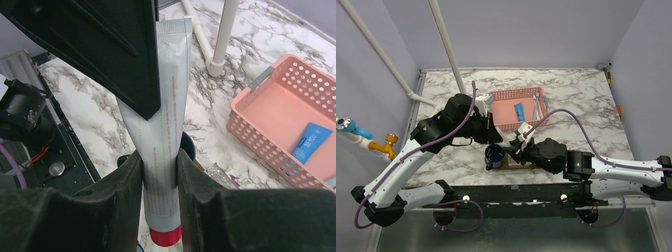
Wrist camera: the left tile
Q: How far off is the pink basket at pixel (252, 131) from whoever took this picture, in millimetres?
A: 376 millimetres, roughly.
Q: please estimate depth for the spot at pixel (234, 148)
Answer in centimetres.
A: Approximately 43 centimetres.
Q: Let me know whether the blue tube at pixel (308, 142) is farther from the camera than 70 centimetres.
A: no
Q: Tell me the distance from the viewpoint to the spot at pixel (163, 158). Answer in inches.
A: 5 inches from the camera.
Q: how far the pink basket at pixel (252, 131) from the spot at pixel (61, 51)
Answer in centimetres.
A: Estimated: 35 centimetres.
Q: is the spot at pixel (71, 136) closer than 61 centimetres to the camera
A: yes
